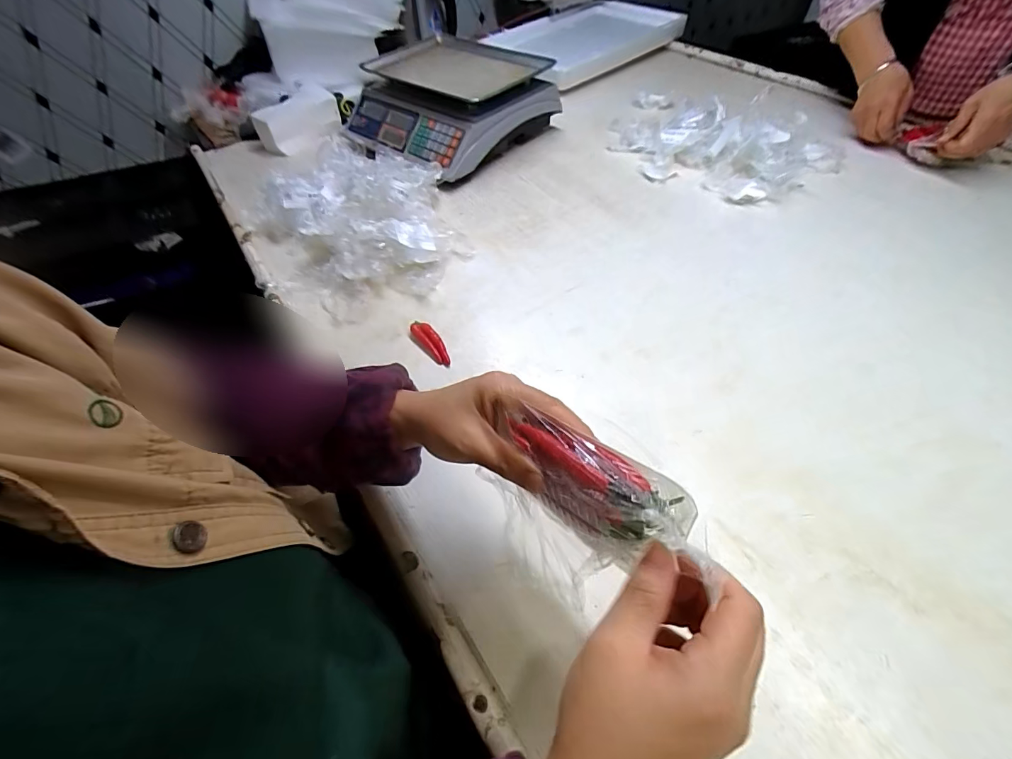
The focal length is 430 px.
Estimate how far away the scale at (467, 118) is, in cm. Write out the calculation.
Endpoints: (353, 109), (562, 109)
Physical size ≈ 43.0 cm
Size in the image = 562 − 353 = 209 px
Distance from the camera = focal length × physical size ÷ size in the image = 430 × 43.0 ÷ 209 = 88.5 cm
